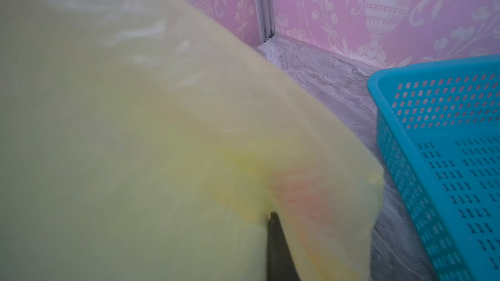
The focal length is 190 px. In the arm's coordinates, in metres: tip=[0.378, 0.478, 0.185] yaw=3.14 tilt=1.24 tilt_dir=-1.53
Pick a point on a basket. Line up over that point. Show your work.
Basket: pixel (453, 117)
Spot straight below the gripper: (283, 271)
Offset right in the image ≈ 0.270 m
Offset up in the image ≈ 0.163 m
Image right, in the arm's axes = (cos(yaw), sin(yaw)) = (cos(3.14), sin(3.14)) = (-1.000, 0.002)
Image up, in the arm's axes = (-sin(yaw), cos(yaw)) = (-0.002, -1.000)
Move = offset right × image right + offset up × image up = 0.270 × (-1.000, 0.002) + 0.163 × (-0.002, -1.000) = (-0.270, -0.162) m
Goal = tip + move = (0.378, 0.478) + (-0.270, -0.162) = (0.108, 0.316) m
Distance to move = √((-0.270)² + (-0.162)²) = 0.315 m
Lined up already (within 0.02 m)? 0.315 ≥ 0.02, so no
